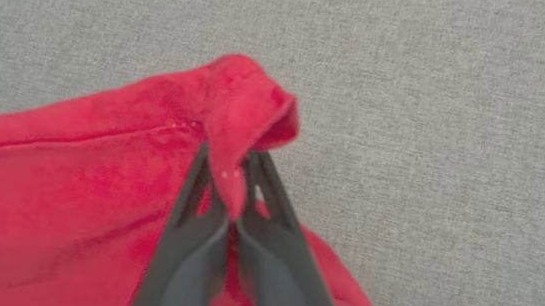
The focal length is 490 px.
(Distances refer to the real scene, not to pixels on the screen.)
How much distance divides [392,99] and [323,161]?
48mm

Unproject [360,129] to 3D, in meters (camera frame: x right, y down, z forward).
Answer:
(0.043, -0.012, 0.252)

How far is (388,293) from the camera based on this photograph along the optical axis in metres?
0.236

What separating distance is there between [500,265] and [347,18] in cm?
14.1

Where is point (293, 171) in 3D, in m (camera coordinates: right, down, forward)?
(0.010, 0.009, 0.248)

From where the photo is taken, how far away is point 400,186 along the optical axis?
0.246 m

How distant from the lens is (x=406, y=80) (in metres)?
0.258

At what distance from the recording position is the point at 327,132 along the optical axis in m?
0.252

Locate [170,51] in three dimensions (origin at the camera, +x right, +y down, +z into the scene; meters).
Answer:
(-0.056, -0.056, 0.265)

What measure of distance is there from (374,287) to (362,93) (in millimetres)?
94

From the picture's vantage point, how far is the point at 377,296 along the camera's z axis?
0.774 ft

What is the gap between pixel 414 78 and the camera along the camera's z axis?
0.258 m

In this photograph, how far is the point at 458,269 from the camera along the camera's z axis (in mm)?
238

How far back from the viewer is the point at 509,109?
25.3cm

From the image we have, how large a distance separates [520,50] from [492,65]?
0.056 feet

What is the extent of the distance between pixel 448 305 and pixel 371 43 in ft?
0.431

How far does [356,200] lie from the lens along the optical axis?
0.244 m
